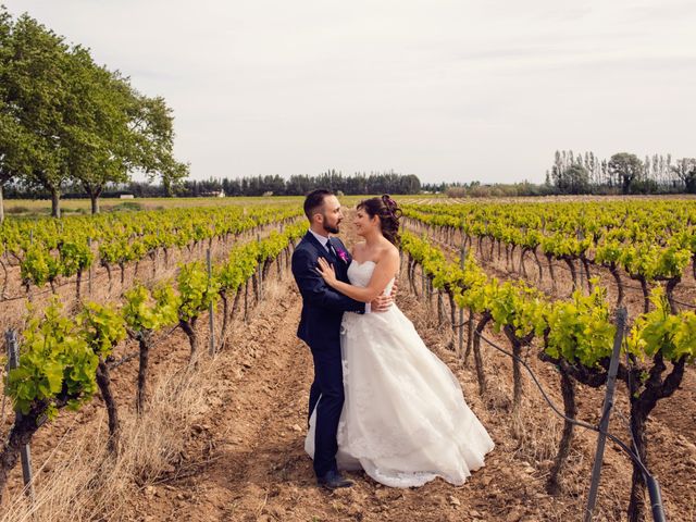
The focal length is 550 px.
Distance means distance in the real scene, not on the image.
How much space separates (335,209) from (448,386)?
1.67 metres

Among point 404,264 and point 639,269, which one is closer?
point 639,269

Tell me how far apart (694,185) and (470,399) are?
74413 millimetres

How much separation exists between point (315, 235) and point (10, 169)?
25.3 meters

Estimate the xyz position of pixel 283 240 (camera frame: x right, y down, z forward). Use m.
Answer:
(-1.62, -0.50, 13.76)

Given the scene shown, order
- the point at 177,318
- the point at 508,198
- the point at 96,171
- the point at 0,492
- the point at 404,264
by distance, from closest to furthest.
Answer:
the point at 0,492
the point at 177,318
the point at 404,264
the point at 96,171
the point at 508,198

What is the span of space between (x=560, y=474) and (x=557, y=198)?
216 ft

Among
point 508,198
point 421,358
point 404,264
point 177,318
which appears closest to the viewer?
point 421,358

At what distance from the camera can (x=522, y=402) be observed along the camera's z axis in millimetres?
5656

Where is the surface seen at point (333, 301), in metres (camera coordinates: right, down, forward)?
(-0.10, 0.29, 3.91)

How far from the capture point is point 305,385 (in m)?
6.36

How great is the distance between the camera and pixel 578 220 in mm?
19922

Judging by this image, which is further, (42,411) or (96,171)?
(96,171)

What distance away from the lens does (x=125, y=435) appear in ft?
14.9

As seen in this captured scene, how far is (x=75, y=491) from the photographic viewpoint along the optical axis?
12.2 ft

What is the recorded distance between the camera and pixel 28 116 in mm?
24094

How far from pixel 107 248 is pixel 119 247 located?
305mm

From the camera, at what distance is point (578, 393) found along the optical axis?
20.5 ft

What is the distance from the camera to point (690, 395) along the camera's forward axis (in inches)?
238

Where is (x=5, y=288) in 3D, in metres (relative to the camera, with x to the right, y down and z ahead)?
(-7.10, 0.58, 11.43)

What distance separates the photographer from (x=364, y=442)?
4.08 m

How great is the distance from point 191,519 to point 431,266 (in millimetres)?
5179
